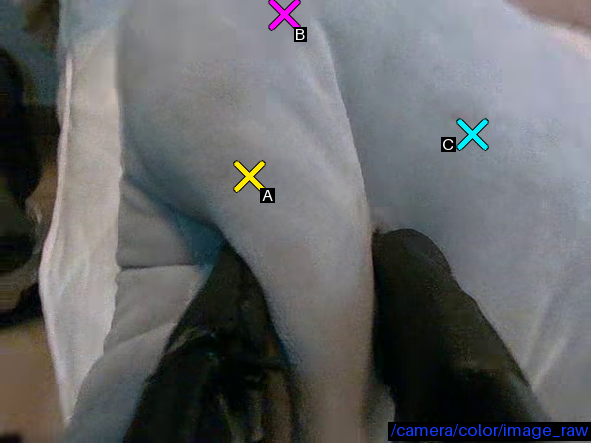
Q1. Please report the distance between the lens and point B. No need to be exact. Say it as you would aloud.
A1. Ten centimetres.

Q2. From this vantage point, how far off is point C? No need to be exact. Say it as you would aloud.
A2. Ten centimetres.

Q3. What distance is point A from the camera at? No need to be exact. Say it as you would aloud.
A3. Eight centimetres.

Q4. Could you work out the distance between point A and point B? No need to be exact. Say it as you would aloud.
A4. Five centimetres.

